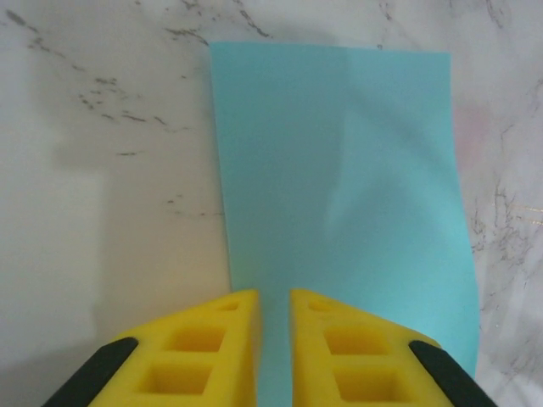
**I'd like the distance from the camera to the spot at (28, 323). [millimetres]**
62

**The spot at (490, 127) vs the spot at (271, 342): is the first one nearer the camera? Return a boolean.**
False

**Tell me which of the spot at (502, 336) and the sheet at pixel (339, 169) is more distant from the lens.**
spot at (502, 336)

**Camera distance of the spot at (81, 251)? [millimetres]**
65

**What depth would a depth sensor at the camera report for the spot at (282, 209)? [millimetres]**
91

**Now find how far the sheet at pixel (339, 169) is from the spot at (28, 323). [millimetres]**
84

**How far do you reckon the spot at (81, 251) is from the spot at (394, 310)? [millimetres]**
118

